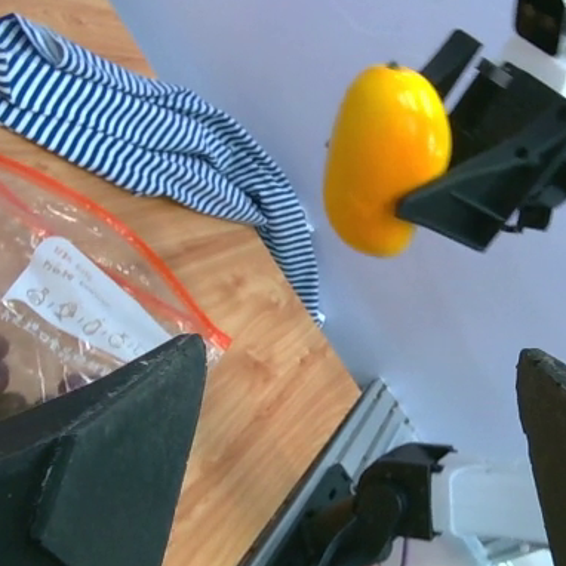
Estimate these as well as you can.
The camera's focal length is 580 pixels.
Operator: how long the yellow fruit at (390, 142) in real life
Robot: 10.3 cm
Operator: Measure the width of the yellow fruit at (390, 142) from the image.
Robot: 6.2 cm
Operator: Camera-to-yellow fruit at (390, 142) range?
Robot: 29.5 cm
Operator: Depth estimate for the bag at (18, 294), please.
Robot: 33.4 cm
